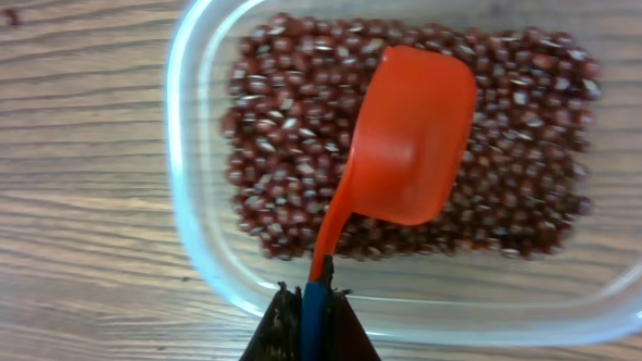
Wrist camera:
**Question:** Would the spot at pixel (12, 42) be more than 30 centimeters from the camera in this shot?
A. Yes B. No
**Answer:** B

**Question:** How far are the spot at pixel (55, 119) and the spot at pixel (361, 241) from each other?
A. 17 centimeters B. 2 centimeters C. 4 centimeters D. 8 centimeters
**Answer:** A

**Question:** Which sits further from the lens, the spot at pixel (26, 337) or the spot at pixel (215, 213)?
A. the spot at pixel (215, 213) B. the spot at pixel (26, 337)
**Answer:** B

